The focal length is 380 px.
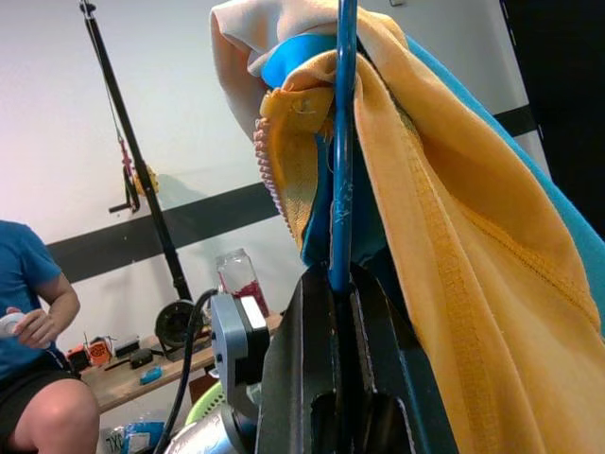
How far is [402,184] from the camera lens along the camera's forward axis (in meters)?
0.093

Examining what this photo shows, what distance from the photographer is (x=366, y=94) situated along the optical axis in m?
0.099

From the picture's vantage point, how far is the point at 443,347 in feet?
0.272

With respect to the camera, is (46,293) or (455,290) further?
(46,293)

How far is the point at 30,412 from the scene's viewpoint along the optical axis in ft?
2.809

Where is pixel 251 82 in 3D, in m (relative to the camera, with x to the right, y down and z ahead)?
(-0.022, -0.061, 0.166)

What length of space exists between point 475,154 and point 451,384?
0.069 meters

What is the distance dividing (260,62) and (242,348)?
173 mm

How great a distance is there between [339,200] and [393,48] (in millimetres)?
54

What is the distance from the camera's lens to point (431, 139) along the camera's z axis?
0.385ft

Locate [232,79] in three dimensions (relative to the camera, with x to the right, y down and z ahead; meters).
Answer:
(-0.031, -0.063, 0.167)

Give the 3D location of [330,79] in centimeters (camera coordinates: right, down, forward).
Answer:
(0.7, -3.7, 9.9)

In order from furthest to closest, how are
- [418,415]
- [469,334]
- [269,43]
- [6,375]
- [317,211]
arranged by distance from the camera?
[6,375], [269,43], [317,211], [469,334], [418,415]

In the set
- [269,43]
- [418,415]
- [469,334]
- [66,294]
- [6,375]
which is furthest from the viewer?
[66,294]

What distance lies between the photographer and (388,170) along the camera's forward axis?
0.303ft

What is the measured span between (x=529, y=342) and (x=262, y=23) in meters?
0.138

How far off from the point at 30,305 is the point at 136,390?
1.450 feet

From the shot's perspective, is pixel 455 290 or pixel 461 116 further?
pixel 461 116

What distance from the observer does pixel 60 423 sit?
0.834 metres

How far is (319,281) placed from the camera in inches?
3.53

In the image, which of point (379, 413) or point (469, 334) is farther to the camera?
point (469, 334)

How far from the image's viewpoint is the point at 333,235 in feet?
0.299
